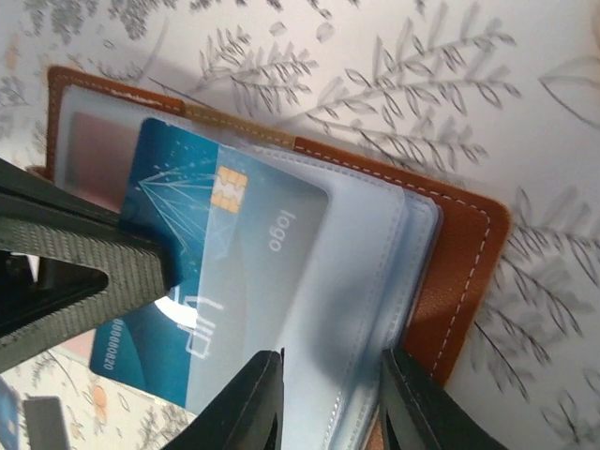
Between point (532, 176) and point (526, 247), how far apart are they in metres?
0.01

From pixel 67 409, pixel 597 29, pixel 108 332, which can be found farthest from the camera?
pixel 67 409

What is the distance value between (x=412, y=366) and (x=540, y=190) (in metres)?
0.04

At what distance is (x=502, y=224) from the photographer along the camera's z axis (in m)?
0.08

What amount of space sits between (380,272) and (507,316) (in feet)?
0.09

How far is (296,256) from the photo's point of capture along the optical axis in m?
0.10

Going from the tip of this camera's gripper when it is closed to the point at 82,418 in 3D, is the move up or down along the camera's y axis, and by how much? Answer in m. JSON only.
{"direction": "down", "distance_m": 0.067}

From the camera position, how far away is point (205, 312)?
11.9 cm

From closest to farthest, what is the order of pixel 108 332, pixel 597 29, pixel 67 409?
1. pixel 597 29
2. pixel 108 332
3. pixel 67 409

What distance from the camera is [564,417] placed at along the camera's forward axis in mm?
75

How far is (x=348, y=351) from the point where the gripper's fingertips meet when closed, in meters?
0.005

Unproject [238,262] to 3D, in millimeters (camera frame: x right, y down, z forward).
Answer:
(-17, 10, 112)

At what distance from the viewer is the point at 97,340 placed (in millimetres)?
127

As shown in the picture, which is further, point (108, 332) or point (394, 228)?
point (108, 332)

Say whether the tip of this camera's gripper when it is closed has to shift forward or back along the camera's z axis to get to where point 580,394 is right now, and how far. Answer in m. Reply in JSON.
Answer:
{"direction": "back", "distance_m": 0.022}

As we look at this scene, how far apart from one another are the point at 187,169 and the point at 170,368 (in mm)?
62

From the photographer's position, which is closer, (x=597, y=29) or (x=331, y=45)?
(x=597, y=29)

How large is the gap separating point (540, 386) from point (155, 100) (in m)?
0.14

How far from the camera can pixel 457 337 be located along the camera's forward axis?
0.281ft

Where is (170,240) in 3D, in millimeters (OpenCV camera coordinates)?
(-36, 4, 116)

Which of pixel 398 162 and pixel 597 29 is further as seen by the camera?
pixel 398 162

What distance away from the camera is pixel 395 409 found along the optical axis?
0.262 ft

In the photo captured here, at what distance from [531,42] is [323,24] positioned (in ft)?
0.17

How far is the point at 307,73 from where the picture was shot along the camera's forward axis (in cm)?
10.8

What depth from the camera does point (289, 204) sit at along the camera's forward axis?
10.1cm

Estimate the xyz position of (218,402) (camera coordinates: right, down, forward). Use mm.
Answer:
(-13, 30, 68)

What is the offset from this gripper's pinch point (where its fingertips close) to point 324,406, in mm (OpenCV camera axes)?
(-2, 12, 8)
